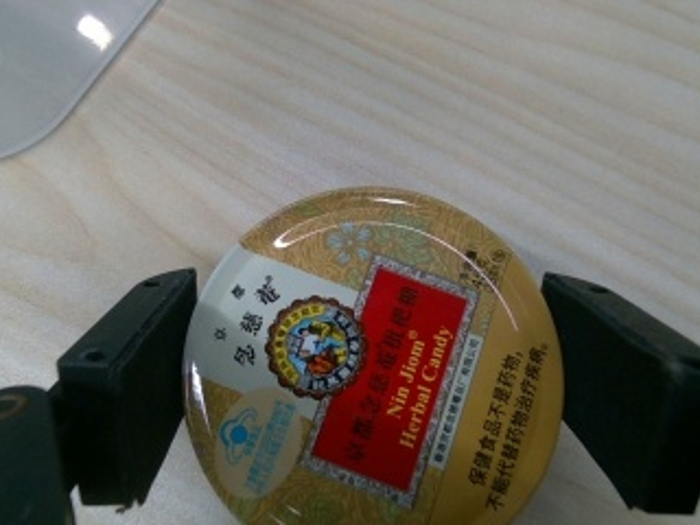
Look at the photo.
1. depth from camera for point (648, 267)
approx. 12.1 cm
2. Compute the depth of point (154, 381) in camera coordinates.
approx. 7.0 cm
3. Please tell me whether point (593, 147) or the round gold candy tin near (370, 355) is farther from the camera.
point (593, 147)
